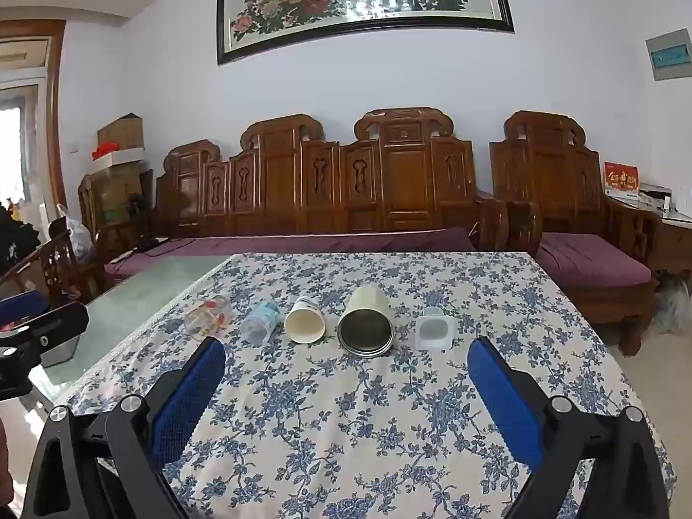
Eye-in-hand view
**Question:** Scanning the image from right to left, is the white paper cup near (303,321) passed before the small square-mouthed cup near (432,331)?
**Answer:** No.

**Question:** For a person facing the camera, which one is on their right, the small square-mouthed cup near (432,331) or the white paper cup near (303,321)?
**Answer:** The white paper cup.

